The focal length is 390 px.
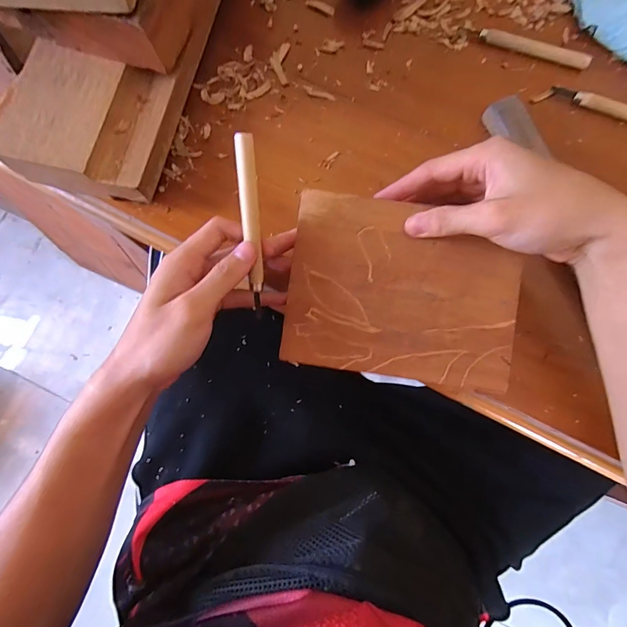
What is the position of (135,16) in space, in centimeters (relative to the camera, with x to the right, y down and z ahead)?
(-12.7, -21.3, 28.7)

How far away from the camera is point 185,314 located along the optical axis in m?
0.251

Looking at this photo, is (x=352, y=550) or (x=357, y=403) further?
(x=357, y=403)

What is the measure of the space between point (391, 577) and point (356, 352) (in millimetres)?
205

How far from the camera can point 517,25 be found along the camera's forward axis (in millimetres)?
377

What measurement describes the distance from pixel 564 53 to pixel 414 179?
0.756 feet

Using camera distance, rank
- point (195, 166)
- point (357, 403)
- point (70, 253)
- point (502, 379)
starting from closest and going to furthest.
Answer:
point (502, 379)
point (195, 166)
point (357, 403)
point (70, 253)

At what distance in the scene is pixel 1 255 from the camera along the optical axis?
1132mm

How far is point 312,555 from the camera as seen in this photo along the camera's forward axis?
11.72 inches

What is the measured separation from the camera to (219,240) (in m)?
0.284

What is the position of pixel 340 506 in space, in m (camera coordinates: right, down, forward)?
(0.025, 0.178, 0.359)

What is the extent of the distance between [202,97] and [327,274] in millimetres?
222

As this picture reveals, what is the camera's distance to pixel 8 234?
3.709 ft

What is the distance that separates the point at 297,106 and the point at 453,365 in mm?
275

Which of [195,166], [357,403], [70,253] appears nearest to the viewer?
[195,166]

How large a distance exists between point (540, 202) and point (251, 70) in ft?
0.965

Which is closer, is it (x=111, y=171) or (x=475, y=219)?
(x=475, y=219)

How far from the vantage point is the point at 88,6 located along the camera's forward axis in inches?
11.09

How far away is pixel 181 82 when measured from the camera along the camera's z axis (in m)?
0.353

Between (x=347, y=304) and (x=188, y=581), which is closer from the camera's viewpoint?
(x=347, y=304)

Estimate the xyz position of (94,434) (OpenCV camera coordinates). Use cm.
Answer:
(-14.7, 8.1, 26.8)

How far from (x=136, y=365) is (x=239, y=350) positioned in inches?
6.12

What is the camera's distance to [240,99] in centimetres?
37.3
